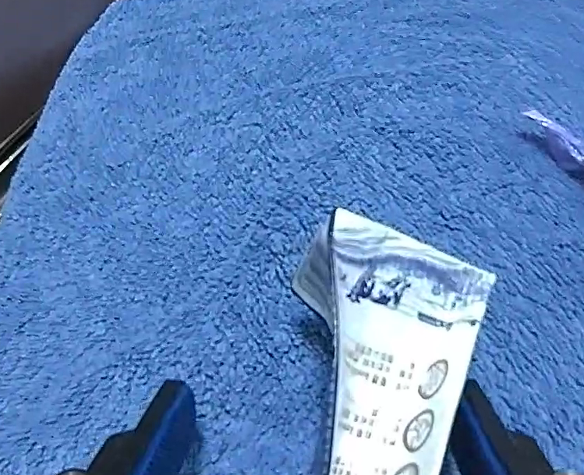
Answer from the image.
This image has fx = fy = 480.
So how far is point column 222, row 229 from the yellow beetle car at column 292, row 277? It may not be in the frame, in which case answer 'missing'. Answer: missing
Looking at this photo, what's the depth of the blue towel-covered table at column 212, row 173? It may not be in the frame, in which case answer 'missing'. Answer: 19.6 cm
Give the range difference of point column 454, row 172 relative to the white printed wrapper at column 376, row 462. It may not be in the frame, in which case answer 'missing'. Answer: 9.2 cm
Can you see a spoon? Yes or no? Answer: no
Tell me how far it is between point column 479, row 301 and point column 192, row 267. Answer: 9.8 cm
Which of point column 440, row 236 and point column 190, row 156 is at the front, depth-wise? Answer: point column 440, row 236
